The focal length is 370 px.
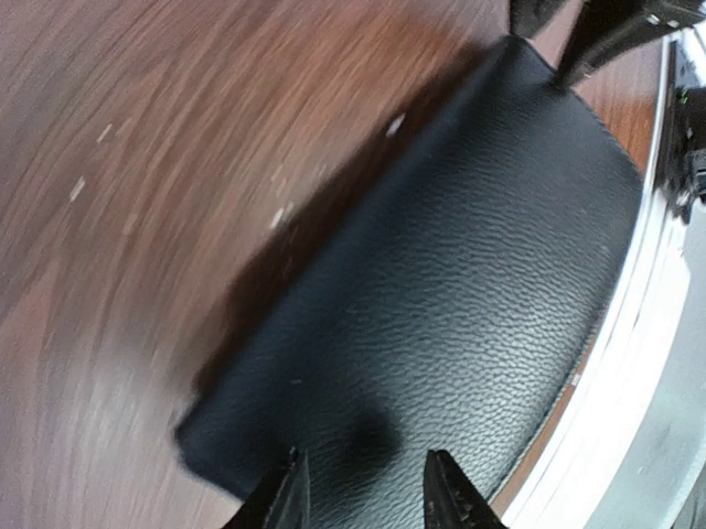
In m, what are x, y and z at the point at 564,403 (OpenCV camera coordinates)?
(0.127, 0.080, 0.200)

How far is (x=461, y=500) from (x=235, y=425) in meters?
0.070

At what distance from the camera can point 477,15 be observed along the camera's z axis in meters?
0.153

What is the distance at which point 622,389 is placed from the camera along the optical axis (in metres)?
0.227

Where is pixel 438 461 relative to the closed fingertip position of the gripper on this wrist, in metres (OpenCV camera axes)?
(0.018, -0.008, -0.011)

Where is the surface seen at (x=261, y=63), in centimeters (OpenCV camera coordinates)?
(-3.8, -8.0, 12.1)

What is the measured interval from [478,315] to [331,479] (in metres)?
0.070

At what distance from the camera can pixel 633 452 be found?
25.0cm

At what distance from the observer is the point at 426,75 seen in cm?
14.6

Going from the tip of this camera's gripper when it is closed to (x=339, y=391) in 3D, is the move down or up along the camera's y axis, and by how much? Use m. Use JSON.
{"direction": "up", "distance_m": 0.019}

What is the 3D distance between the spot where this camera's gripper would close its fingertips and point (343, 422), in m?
0.016

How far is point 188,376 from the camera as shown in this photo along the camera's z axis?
12.3 centimetres

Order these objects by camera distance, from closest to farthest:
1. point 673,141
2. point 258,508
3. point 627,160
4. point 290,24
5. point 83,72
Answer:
point 258,508
point 83,72
point 290,24
point 627,160
point 673,141

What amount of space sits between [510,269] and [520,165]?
0.042m

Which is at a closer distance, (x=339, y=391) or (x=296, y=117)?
(x=339, y=391)

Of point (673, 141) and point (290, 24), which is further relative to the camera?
point (673, 141)

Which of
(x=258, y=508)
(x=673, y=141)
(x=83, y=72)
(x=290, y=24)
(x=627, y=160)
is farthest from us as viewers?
(x=673, y=141)

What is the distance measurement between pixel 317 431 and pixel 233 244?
6.9cm

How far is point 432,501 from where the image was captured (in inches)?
3.00

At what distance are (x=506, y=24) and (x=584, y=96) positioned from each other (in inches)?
2.75

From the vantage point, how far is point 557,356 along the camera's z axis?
0.124m

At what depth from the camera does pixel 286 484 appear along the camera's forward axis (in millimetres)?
73

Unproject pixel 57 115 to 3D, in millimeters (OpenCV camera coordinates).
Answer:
(-111, -59, 96)

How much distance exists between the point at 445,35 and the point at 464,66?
0.059ft

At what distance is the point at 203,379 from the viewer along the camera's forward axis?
126 millimetres

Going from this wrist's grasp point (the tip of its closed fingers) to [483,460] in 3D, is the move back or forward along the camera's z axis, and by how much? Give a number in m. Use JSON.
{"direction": "forward", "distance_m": 0.020}

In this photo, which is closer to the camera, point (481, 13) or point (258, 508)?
point (258, 508)
